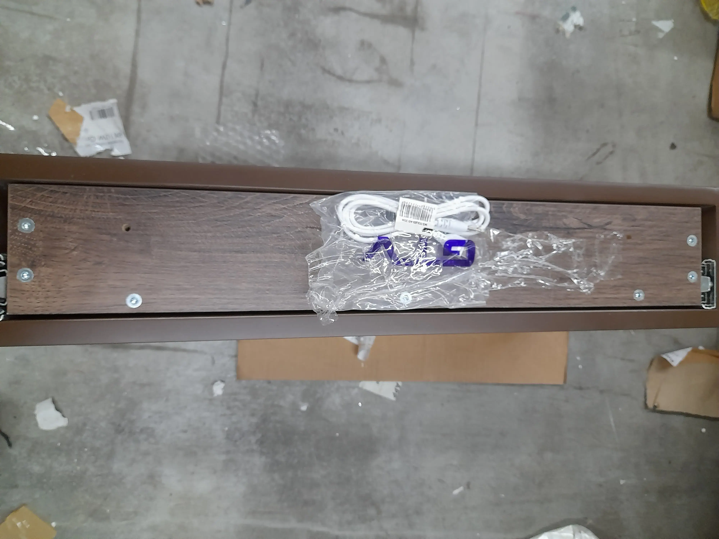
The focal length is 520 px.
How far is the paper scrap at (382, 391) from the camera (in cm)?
75.4
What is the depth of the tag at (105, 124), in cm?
67.5
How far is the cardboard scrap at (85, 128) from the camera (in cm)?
67.1
